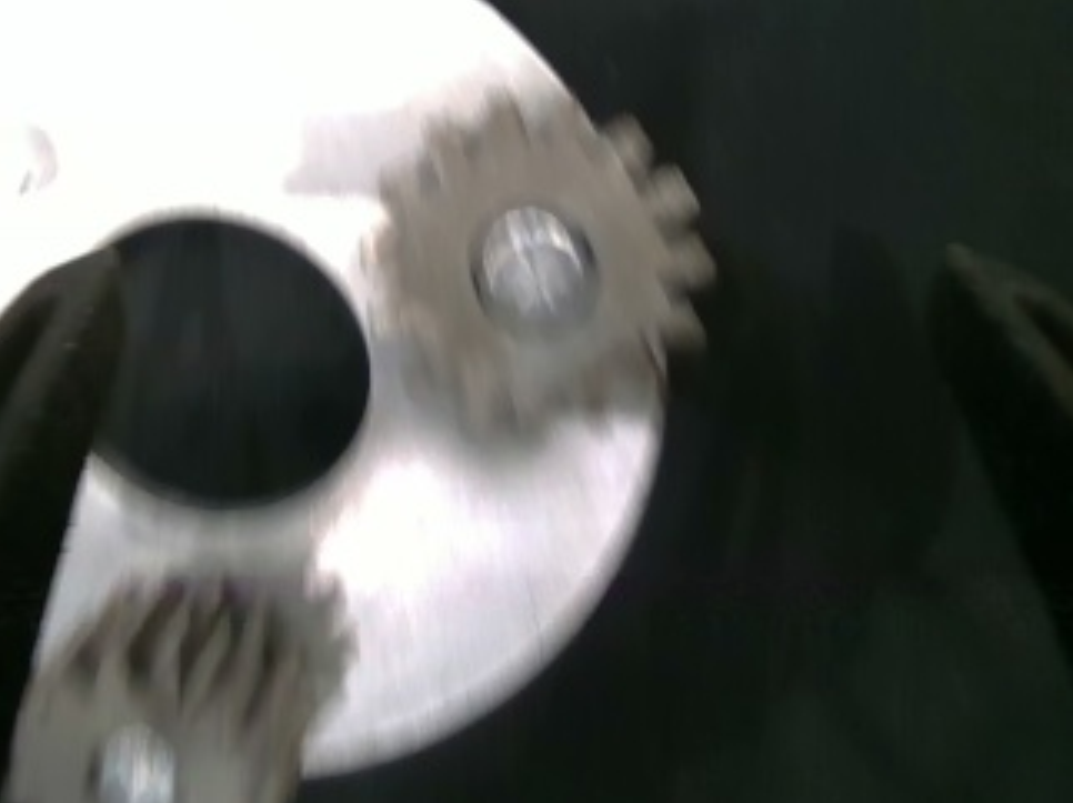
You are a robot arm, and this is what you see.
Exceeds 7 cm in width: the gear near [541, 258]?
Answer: no
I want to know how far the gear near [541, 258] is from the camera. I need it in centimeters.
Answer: The depth is 13.6 cm.
